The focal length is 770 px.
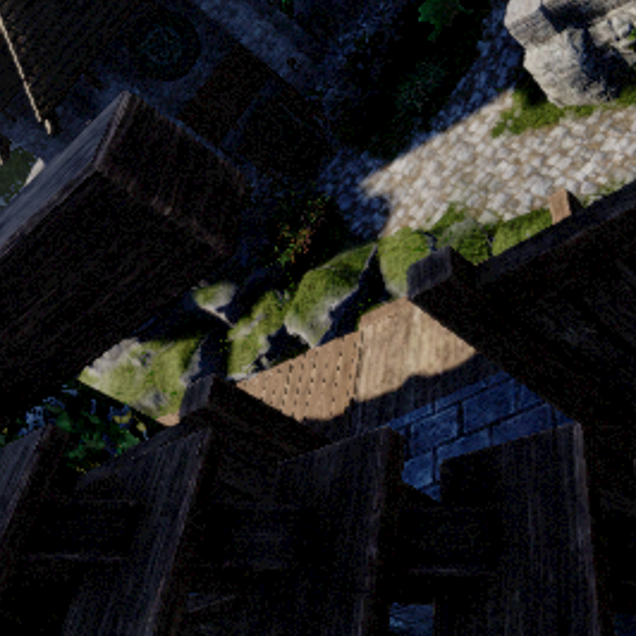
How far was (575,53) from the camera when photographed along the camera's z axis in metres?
16.2

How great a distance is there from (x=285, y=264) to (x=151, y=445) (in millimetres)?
19184

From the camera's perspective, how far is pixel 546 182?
17.2 m

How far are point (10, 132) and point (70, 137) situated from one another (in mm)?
2281

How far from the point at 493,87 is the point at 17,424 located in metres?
15.2

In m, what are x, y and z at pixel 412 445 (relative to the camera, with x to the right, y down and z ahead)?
(0.53, 0.66, 4.47)

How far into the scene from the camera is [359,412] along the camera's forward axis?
1153 centimetres

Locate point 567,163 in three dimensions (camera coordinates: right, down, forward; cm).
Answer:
(581, -359, 1705)

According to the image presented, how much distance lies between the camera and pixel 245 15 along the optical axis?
20.9 metres

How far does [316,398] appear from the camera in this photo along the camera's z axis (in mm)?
12698

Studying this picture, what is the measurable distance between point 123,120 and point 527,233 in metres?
16.0

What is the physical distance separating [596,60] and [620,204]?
16.5m

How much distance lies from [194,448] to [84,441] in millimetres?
6933

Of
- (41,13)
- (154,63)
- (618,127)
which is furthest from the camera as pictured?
(154,63)

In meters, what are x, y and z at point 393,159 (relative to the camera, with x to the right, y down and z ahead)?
(2.13, -4.55, 21.14)

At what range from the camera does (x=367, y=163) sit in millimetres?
21903

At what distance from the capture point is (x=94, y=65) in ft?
65.9

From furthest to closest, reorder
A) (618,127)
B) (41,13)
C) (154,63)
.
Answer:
(154,63) > (41,13) > (618,127)

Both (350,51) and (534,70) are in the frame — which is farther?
(350,51)

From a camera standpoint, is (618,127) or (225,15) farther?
(225,15)

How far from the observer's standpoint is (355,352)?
12.5m

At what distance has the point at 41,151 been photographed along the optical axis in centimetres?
3181

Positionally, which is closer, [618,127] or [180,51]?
[618,127]
